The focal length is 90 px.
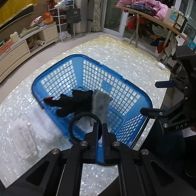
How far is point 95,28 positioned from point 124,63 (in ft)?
6.014

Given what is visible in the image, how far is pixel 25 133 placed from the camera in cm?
23.5

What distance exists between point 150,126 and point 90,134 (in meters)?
0.299

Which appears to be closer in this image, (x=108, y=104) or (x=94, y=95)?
(x=94, y=95)

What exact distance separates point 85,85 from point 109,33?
6.803 ft

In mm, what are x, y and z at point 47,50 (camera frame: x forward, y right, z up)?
(1280, -881, 839)

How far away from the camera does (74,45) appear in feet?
4.539

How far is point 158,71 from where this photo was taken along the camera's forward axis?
1.531 ft

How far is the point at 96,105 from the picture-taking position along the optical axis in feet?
0.751

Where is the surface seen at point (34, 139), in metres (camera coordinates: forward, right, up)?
(0.243, -0.222, -0.143)

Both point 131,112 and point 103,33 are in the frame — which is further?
point 103,33

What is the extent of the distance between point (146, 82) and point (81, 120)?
0.355 m

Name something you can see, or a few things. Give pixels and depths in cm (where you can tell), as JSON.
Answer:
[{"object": "black hair tie", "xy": [85, 126]}, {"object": "blue basket", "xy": [131, 84], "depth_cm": 21.3}, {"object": "black plush toy", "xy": [74, 102], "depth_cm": 24.9}]

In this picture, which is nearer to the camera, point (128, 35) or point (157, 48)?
point (157, 48)

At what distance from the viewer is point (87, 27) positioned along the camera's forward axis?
1664 millimetres

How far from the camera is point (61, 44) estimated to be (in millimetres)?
1389

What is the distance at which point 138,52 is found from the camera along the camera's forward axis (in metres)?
0.552

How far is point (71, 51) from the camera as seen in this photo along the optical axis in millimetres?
496
